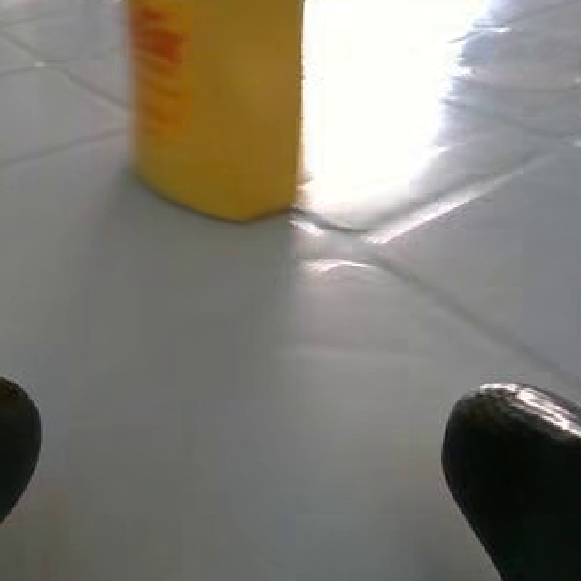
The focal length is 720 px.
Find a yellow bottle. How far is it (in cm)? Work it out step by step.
Location: (218, 69)
Edges: (133, 84), (302, 84)
Apparent size = 302 - 133 = 169 px
Physical size ≈ 4.5 cm
Distance from the camera = focal length * physical size / apparent size = 720 * 4.5 / 169 = 19.2 cm
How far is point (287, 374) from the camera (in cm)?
15.1
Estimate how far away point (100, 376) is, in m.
0.152
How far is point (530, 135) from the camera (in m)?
0.252
